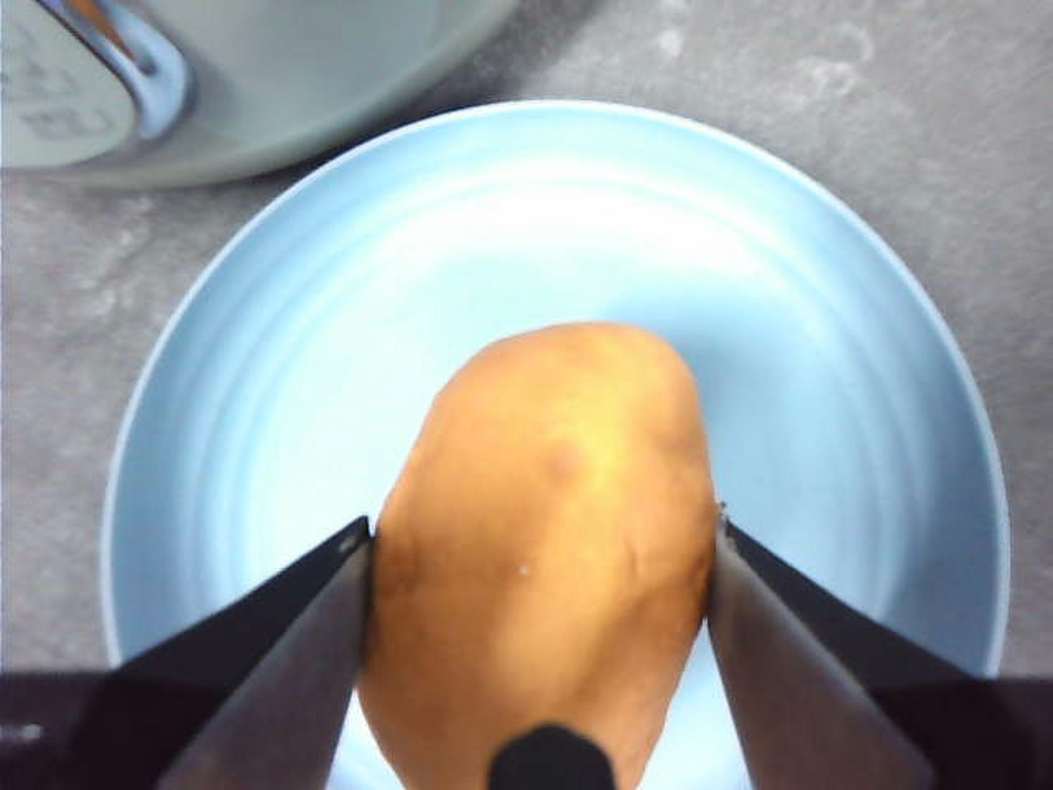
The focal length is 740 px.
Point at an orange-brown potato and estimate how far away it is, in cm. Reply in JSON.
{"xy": [543, 560], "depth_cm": 10.0}
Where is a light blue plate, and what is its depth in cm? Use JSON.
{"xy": [469, 229], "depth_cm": 20.4}
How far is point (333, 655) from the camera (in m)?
0.11
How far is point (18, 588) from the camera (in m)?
0.20
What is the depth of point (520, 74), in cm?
22.2
